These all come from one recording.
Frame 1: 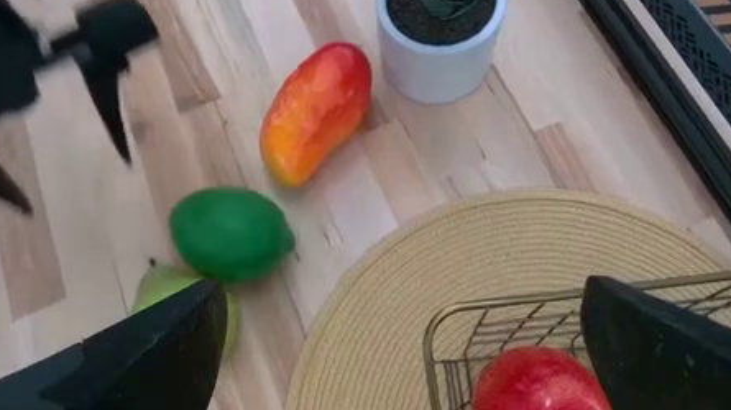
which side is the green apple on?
left

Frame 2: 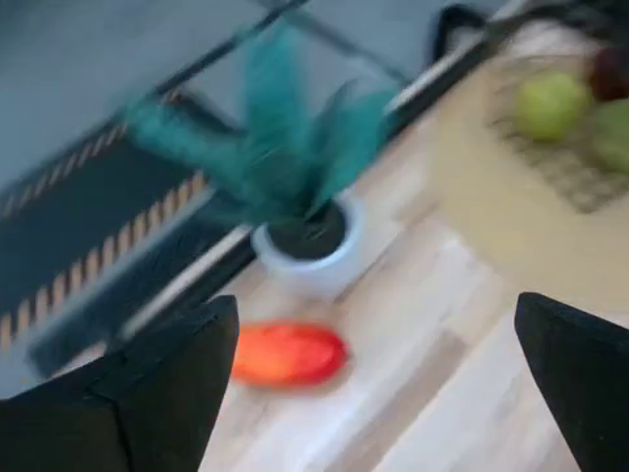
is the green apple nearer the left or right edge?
right

